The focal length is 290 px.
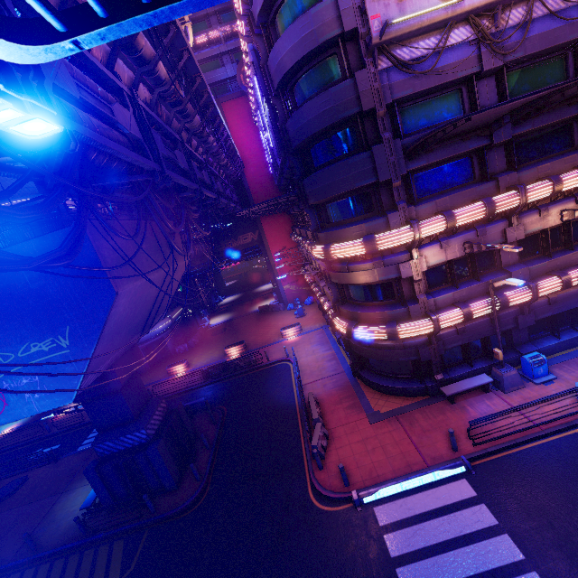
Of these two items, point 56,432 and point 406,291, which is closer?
point 406,291

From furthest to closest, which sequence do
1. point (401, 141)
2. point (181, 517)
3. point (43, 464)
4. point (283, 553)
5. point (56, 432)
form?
point (56, 432) → point (43, 464) → point (181, 517) → point (401, 141) → point (283, 553)

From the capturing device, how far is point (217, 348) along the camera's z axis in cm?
3328

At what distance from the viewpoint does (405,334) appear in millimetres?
14422

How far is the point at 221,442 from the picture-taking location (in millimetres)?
17984

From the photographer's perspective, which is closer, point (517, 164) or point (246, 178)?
point (517, 164)

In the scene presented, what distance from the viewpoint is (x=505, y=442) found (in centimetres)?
1209

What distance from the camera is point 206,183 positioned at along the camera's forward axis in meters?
18.6

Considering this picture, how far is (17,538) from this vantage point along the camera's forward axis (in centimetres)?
1551

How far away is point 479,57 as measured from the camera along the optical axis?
12.4m

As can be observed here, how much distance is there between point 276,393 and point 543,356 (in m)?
15.7

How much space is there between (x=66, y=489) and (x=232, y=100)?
3804 cm

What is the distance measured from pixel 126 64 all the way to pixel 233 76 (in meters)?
35.0

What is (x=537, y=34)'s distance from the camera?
12320 mm

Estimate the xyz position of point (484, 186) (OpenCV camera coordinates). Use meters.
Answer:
(9.21, -4.83, 13.61)

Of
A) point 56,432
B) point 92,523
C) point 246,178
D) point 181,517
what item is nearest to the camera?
point 181,517

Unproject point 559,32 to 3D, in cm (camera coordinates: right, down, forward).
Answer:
(1156, -1094, 1235)

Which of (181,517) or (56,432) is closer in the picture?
(181,517)

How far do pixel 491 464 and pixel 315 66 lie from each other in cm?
1861

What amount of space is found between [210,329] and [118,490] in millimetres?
26610

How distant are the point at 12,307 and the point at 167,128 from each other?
878 centimetres

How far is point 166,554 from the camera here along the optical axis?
1228 cm

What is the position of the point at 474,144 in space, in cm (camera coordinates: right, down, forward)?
(845, -660, 1316)
